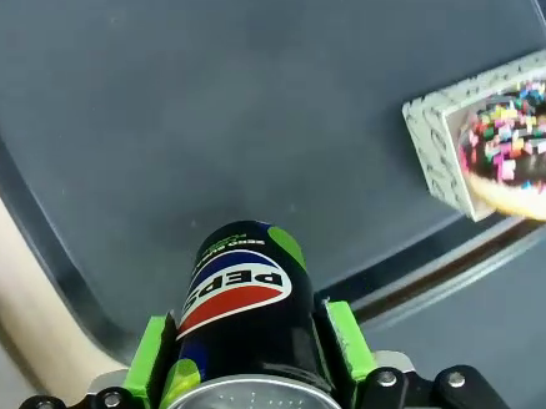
the spot at (332,50) z distance from camera (centimetres): 22.4
spatial distance the spot at (355,135) to the spot at (60,24) (centimetres): 17.0
the spot at (541,357) vs the spot at (263,359) closest: spot at (263,359)
